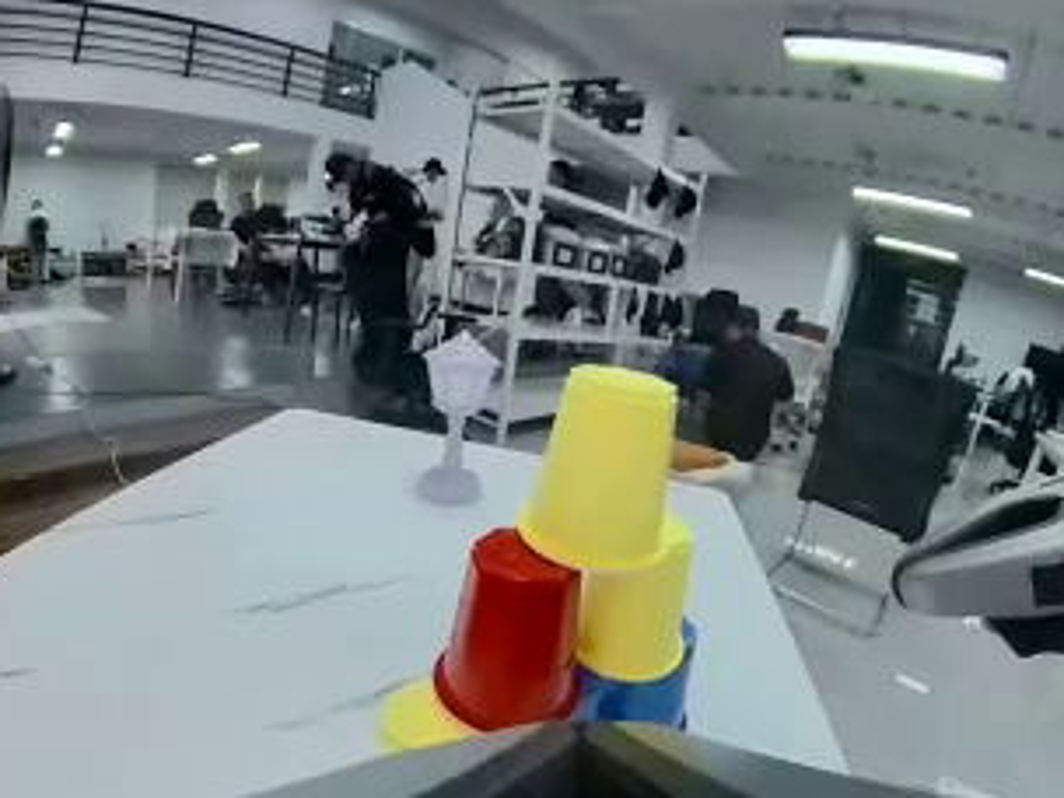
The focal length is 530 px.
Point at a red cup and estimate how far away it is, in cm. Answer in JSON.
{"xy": [505, 670], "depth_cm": 21.8}
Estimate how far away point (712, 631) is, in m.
0.462
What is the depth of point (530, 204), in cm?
256.4
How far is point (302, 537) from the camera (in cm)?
47.9
